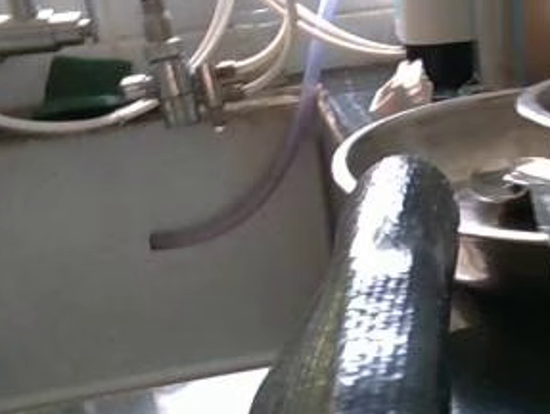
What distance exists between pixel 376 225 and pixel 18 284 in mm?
609

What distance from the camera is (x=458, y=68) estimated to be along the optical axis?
0.521 metres

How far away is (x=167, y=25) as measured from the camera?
477mm

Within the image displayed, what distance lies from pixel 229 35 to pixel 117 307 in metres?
0.237

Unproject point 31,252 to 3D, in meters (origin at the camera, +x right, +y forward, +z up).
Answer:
(-0.185, 0.640, -0.034)

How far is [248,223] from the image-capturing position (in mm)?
634

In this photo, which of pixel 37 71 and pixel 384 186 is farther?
pixel 37 71

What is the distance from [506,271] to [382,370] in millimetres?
148

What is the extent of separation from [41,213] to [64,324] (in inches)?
3.76

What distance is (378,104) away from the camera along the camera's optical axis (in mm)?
452

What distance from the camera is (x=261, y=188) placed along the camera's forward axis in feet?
2.034

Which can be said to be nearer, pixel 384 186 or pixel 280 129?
pixel 384 186

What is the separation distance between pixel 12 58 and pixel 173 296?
221 millimetres

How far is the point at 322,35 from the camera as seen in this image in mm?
562

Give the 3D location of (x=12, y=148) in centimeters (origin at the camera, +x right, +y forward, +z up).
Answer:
(-19.1, 61.3, 4.4)

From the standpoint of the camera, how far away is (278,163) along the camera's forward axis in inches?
24.01

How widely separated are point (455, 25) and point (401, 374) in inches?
19.12

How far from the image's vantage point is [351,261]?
0.073m

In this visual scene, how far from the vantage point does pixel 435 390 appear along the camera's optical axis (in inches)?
2.40

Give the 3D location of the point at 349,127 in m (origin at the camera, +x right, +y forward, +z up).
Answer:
(0.045, 0.449, 0.047)
